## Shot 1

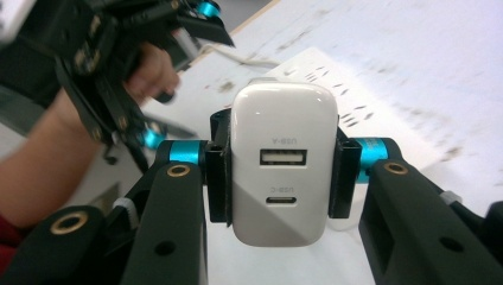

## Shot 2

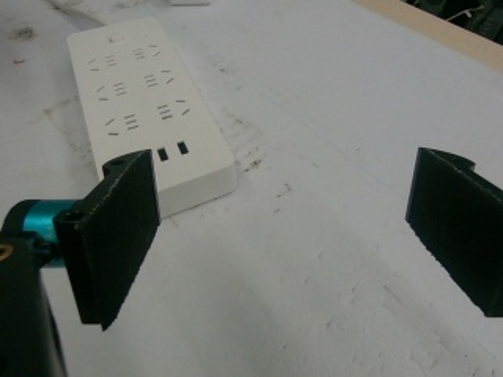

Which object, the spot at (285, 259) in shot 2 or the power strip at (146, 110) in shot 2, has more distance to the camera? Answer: The power strip at (146, 110) in shot 2 is further.
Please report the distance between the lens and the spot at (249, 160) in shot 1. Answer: It's 9.0 cm away.
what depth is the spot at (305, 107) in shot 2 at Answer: About 30.1 cm from the camera.
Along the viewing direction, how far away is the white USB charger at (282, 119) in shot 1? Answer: That's 8.6 cm.
